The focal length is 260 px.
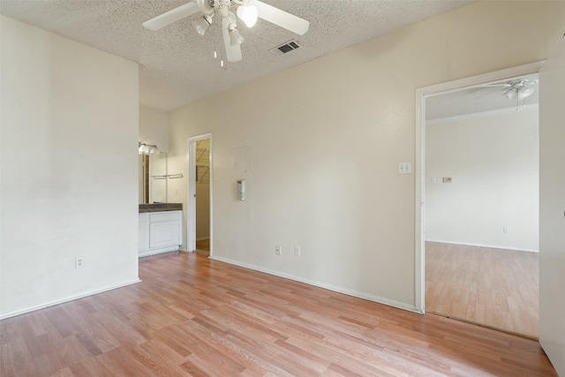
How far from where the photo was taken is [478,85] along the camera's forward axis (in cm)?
225

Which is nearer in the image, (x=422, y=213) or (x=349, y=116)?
(x=422, y=213)

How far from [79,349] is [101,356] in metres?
0.24

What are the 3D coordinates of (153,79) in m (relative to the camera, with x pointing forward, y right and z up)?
(3.80, -1.91, 1.62)

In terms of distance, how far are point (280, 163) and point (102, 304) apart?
2567 millimetres

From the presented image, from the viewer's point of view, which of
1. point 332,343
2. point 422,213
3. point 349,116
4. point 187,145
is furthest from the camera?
point 187,145

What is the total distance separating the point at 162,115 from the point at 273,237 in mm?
3617

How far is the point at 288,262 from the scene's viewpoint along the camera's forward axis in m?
3.49

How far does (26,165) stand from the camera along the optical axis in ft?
8.33

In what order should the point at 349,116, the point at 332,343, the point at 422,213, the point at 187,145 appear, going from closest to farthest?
the point at 332,343 → the point at 422,213 → the point at 349,116 → the point at 187,145

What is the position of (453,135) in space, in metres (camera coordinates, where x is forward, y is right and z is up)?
(5.66, 3.75, 1.16)

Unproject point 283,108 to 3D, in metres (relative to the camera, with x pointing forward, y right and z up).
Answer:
(3.53, 0.02, 1.10)

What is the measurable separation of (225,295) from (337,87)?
2712mm

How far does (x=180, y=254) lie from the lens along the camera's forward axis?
4.78 m

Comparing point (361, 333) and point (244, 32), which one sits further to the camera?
point (244, 32)

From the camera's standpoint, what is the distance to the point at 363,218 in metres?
2.86

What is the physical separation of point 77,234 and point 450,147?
266 inches

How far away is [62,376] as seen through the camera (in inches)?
64.2

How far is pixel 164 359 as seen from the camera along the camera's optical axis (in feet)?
5.86

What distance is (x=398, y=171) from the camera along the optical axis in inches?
104

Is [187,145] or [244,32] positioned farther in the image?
[187,145]

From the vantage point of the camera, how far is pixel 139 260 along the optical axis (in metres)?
4.40

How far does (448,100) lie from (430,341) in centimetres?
410
